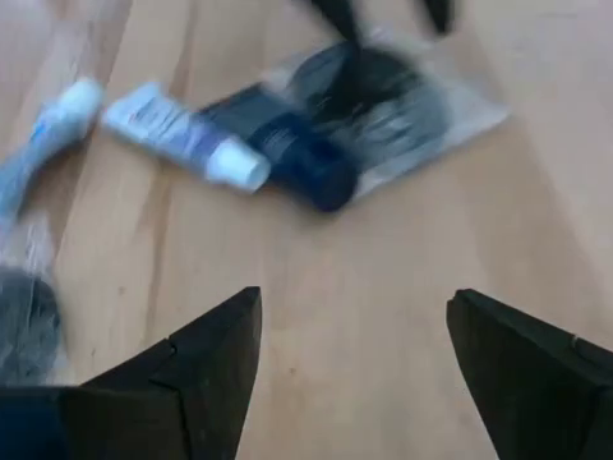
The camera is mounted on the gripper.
Taking the camera as the origin, where is the dark blue bottle? Express it as x, y, z in centimeters along x forward, y right, z up. -> (18.3, -1.0, 3.5)
Relative to the gripper's fingertips, what are the x, y and z of the white tube? Camera axes x forward, y right, z up; units centimeters. -> (9.0, -7.5, 6.9)
